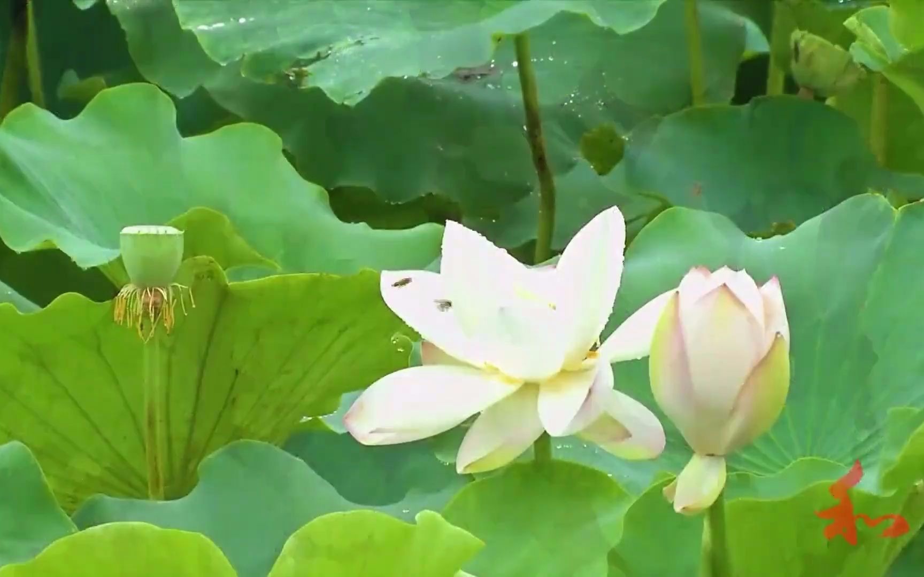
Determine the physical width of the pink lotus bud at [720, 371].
8.7 centimeters

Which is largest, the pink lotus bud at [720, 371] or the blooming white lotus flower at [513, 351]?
the blooming white lotus flower

